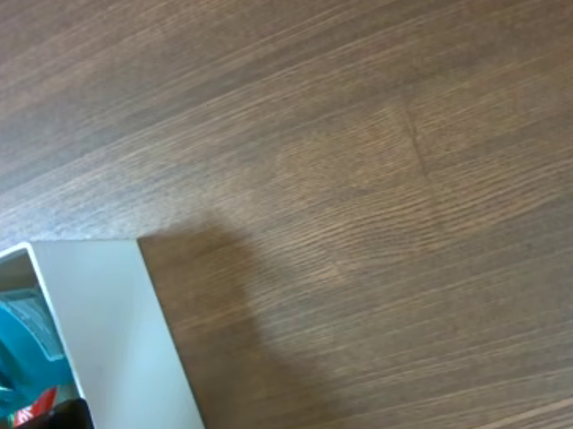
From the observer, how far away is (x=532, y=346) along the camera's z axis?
0.304 metres

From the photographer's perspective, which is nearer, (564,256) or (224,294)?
(564,256)

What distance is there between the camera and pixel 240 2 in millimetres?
367

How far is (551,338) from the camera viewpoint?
0.987 ft

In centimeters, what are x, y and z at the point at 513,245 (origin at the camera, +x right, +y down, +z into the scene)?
(14.5, 1.9, 31.0)

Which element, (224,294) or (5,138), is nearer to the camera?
(224,294)

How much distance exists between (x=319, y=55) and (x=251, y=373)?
0.222 meters

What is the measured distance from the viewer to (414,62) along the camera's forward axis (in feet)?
1.089

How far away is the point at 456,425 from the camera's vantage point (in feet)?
1.034

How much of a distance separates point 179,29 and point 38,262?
0.191 metres

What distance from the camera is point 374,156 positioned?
1.106 ft

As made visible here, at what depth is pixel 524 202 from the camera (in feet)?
1.013

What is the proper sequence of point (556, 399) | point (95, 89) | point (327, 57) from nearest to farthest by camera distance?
1. point (556, 399)
2. point (327, 57)
3. point (95, 89)

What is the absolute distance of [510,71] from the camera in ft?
1.032

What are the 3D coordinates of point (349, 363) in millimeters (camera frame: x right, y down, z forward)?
(43, 100, 337)

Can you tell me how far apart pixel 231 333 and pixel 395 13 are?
0.243m

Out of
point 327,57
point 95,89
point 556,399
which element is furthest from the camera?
point 95,89

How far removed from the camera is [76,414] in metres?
0.090

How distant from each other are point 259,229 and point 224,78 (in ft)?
0.355

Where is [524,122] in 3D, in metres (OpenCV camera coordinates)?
(0.151, -0.059, 0.311)

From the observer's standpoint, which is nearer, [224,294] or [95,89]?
[224,294]

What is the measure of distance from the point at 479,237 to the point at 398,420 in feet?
0.433

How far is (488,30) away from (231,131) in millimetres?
184
